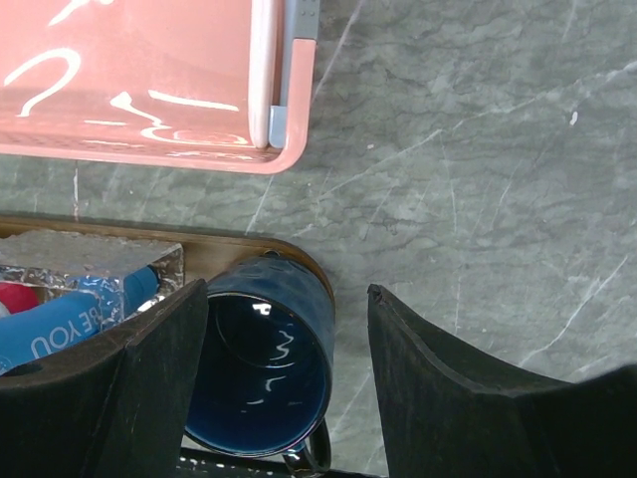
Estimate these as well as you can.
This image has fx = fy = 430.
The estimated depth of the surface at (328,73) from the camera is 28.4 centimeters.
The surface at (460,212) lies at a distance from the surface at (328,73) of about 12.8 centimeters.
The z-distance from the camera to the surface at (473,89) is 28.1 centimeters.
